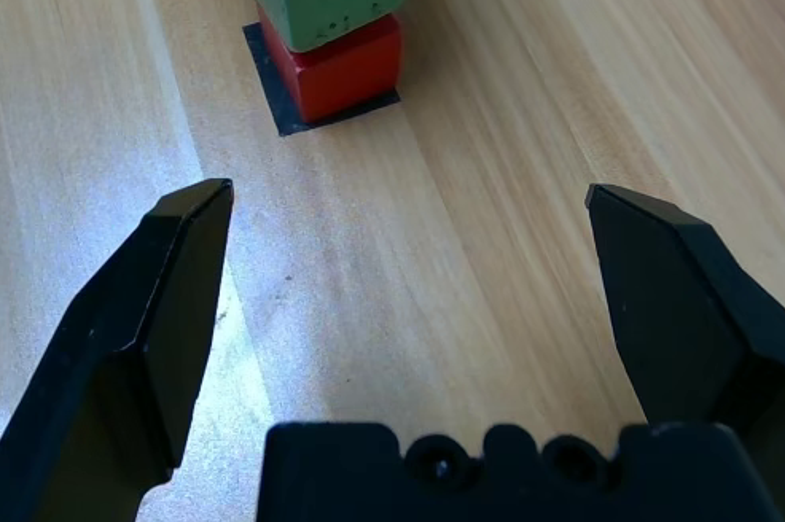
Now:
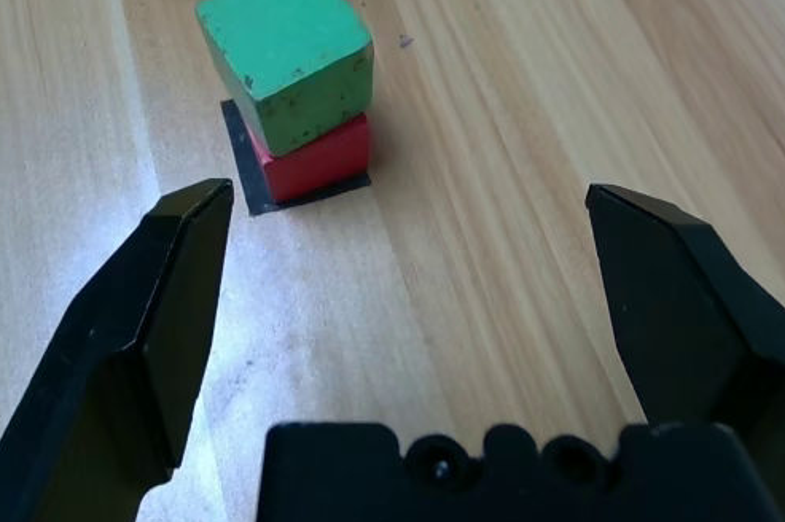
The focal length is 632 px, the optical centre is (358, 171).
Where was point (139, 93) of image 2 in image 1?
[158, 21]
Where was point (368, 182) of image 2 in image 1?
[397, 99]
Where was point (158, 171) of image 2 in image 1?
[183, 96]
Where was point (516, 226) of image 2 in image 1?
[548, 136]
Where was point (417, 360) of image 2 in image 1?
[458, 268]
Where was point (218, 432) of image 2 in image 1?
[262, 346]
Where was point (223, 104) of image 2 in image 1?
[246, 29]
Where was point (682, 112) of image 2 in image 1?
[707, 20]
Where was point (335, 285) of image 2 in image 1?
[370, 199]
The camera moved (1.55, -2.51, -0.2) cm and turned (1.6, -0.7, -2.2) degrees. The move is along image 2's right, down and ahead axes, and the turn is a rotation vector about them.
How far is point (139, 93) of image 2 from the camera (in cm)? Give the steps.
Same point in image 1: (158, 21)
Lens distortion: small
Without the rotation = (158, 21) rotated by (-1.6, 0.7, 2.2) degrees = (173, 33)
Parallax in y = 33 - 93 = -60 px
Pixels from centre = 33 - 171 = -138 px
Depth = (focal length * move down - pixels from centre * move ahead) / parallax = (632 * (-2.51) - (-138) * (-0.2)) / (-60) = (-1586.32 - 27.6) / (-60) = -1613.92 / (-60) = 26.9 cm
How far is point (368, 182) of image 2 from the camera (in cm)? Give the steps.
Same point in image 1: (397, 99)
Lens distortion: small
Without the rotation = (397, 99) rotated by (-1.6, 0.7, 2.2) degrees = (407, 118)
Parallax in y = 118 - 182 = -64 px
Pixels from centre = 118 - 171 = -53 px
Depth = (focal length * move down - pixels from centre * move ahead) / parallax = (632 * (-2.51) - (-53) * (-0.2)) / (-64) = (-1586.32 - 10.6) / (-64) = -1596.92 / (-64) = 25.0 cm
